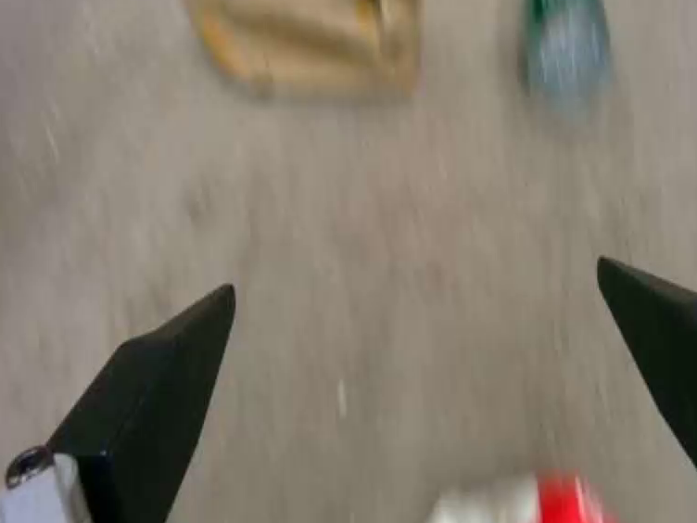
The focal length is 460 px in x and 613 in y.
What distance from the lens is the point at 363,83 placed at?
35.5 centimetres

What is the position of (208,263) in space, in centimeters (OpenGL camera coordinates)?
(-9.3, -0.1, -31.1)

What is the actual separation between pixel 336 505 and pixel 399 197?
15.6cm

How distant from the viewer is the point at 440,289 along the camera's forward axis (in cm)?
29.8

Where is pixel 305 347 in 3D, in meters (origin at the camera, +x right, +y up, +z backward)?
(-0.026, -0.040, -0.290)

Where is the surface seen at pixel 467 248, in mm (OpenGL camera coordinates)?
(82, 7, -307)

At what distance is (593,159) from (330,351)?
220mm

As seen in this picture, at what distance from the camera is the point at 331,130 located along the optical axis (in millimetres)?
344

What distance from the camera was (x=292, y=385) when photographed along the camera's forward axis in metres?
0.282

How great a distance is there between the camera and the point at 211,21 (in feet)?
1.162

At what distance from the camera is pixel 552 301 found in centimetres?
29.1

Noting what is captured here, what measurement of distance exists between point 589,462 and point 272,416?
186 mm

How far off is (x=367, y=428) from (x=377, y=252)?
8.7cm

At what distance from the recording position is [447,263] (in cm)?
30.3

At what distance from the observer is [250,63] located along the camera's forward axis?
1.172ft

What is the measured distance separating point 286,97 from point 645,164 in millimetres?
274

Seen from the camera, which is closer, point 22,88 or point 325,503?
point 325,503

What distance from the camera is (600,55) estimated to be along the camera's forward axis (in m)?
0.305

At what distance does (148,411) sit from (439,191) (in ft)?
0.860

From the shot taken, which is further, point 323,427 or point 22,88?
point 22,88
